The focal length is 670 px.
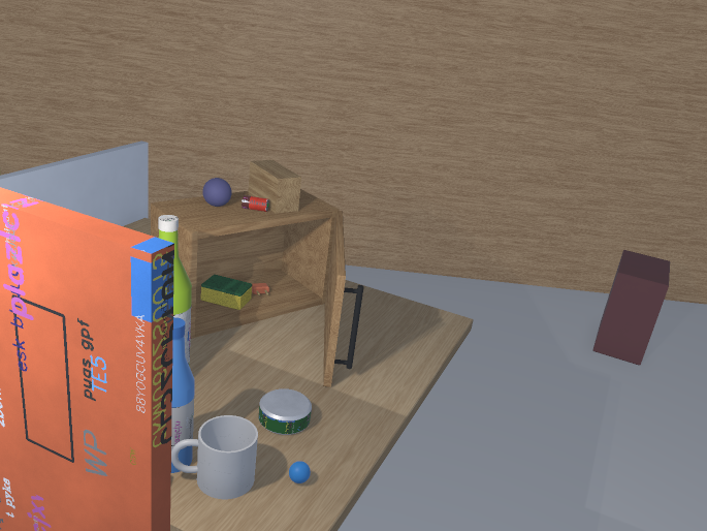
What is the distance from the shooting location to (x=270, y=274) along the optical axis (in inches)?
61.95

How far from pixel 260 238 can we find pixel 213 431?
0.637 m

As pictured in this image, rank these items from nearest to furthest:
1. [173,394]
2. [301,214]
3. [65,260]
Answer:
[65,260], [173,394], [301,214]

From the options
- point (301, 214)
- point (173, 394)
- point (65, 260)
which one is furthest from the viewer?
point (301, 214)

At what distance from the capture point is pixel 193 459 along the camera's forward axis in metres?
0.992

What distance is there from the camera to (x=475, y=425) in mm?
2704

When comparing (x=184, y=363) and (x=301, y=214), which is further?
(x=301, y=214)

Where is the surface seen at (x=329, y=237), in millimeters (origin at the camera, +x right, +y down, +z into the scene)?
(-51, -60, 1435)

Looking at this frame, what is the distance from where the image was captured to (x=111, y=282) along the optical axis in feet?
1.259

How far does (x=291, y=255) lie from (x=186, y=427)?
67.3 cm

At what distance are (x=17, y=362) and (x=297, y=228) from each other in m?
1.089

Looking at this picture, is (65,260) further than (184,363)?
No

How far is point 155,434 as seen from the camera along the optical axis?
417mm

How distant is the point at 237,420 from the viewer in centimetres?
96.7

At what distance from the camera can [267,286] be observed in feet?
4.835

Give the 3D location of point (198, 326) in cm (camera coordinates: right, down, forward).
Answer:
(-30.3, 12.0, 131.2)

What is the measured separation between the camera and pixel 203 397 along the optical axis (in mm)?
1134

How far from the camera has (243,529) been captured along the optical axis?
0.881 meters

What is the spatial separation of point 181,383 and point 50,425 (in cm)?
45.8

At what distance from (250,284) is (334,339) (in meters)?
0.331

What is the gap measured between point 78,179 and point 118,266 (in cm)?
132.2

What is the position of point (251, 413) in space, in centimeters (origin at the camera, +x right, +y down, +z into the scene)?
(-16.9, 24.6, 110.9)
